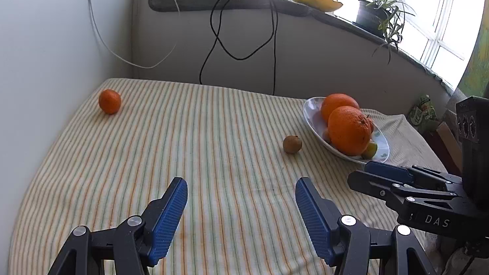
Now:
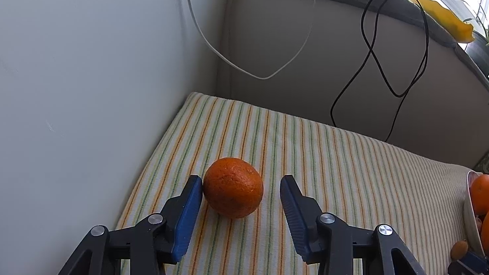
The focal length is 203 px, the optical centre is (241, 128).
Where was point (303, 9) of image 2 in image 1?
[174, 21]
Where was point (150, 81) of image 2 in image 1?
[83, 67]
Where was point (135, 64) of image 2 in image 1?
[77, 59]
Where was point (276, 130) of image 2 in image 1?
[140, 85]
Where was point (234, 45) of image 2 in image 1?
[138, 52]
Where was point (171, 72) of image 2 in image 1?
[93, 65]
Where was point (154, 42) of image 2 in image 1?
[84, 51]
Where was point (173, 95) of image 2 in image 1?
[95, 76]
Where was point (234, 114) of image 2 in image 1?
[122, 81]
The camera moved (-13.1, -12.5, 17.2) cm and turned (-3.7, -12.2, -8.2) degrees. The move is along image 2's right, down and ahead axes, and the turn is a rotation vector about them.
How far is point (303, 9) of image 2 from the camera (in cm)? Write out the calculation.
Same point in image 1: (174, 21)
Lens distortion: too large to triangulate
Depth by eye ≈ 27.4 cm
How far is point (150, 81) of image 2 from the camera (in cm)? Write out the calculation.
Same point in image 1: (83, 67)
Lens distortion: too large to triangulate
Depth by eye ≈ 12.8 cm
